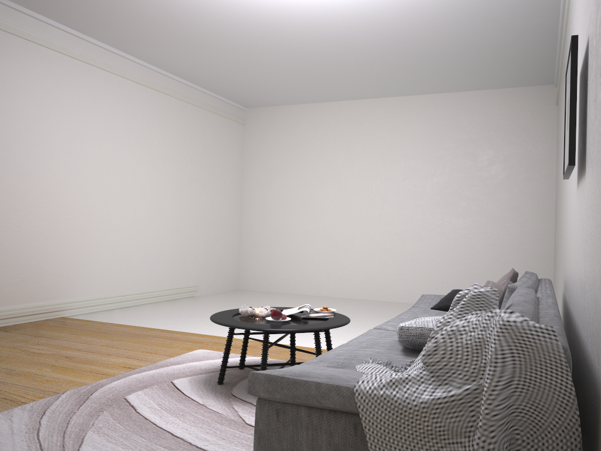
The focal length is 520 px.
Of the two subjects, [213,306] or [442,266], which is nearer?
[213,306]

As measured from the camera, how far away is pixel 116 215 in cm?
650

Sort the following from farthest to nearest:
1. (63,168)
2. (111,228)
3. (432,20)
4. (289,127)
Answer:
(289,127), (111,228), (63,168), (432,20)

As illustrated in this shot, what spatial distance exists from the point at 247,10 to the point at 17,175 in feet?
9.36

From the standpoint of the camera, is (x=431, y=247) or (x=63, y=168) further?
(x=431, y=247)

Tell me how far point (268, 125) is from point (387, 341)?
6865 mm

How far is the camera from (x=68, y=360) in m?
3.91

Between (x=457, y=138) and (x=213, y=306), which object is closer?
(x=213, y=306)

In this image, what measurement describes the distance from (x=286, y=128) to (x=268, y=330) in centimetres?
629

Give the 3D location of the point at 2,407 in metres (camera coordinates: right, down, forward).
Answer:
(-1.77, 1.00, 2.88)

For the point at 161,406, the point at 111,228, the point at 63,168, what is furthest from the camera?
the point at 111,228

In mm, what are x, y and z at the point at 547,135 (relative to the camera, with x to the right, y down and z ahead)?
(3176, -1266, 7310)

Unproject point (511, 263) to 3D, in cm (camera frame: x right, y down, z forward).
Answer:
(272, 53, 744)

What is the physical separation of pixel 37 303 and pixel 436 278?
208 inches

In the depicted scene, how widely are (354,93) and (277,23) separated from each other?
2753 millimetres

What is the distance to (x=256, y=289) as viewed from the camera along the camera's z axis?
906 cm

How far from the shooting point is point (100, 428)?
8.48ft

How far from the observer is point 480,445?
150cm

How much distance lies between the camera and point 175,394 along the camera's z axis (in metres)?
3.16

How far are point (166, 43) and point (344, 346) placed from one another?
4869 mm

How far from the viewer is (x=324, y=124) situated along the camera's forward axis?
8.64m

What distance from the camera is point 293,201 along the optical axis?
28.9 ft

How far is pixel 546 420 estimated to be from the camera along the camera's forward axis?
5.05 feet
